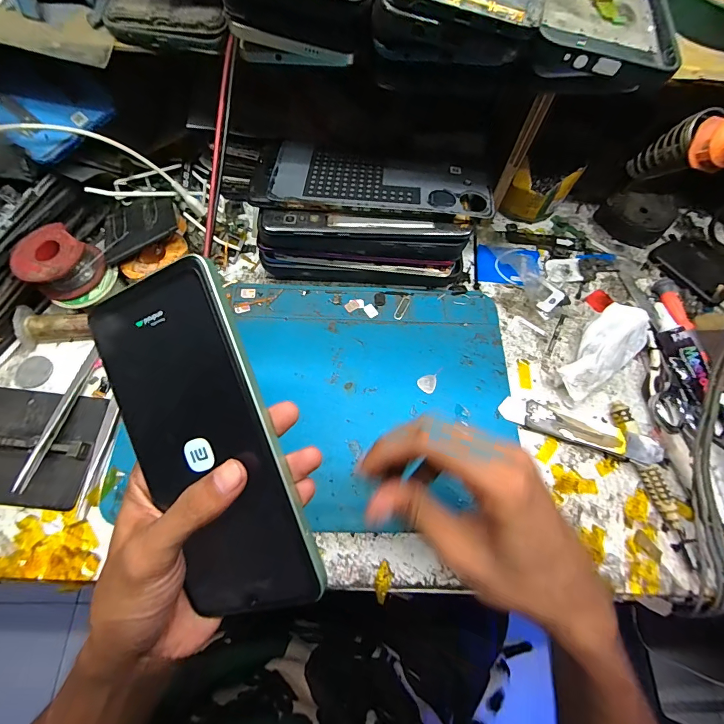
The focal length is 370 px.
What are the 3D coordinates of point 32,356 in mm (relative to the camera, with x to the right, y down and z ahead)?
(-264, -5, 300)

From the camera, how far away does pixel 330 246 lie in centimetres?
29.0

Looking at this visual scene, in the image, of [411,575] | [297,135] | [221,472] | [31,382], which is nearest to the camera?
[221,472]

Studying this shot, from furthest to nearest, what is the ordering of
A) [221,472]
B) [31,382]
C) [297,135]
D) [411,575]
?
[297,135]
[31,382]
[411,575]
[221,472]

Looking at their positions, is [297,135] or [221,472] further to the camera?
[297,135]

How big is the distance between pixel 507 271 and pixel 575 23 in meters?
0.18

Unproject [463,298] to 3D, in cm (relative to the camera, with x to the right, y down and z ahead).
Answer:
(9.2, -5.8, 33.9)

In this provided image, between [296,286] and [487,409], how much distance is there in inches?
7.63

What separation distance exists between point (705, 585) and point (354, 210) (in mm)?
354

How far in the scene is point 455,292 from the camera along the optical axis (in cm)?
34.0

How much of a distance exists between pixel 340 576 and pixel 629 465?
23.0 centimetres

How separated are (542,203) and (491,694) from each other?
98.9 centimetres

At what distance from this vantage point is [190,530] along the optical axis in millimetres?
160

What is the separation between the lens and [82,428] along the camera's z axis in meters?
0.28

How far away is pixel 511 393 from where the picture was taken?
0.30 m

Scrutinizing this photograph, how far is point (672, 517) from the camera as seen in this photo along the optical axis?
26.6 centimetres

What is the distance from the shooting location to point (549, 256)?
36.1cm

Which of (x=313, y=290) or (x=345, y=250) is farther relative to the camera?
(x=313, y=290)

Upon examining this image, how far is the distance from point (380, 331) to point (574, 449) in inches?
7.03

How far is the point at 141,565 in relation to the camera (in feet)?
0.52

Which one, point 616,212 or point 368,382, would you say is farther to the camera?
point 616,212

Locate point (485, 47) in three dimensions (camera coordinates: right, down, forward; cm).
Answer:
(6.3, -15.9, 18.8)

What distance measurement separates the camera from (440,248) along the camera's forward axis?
0.28m
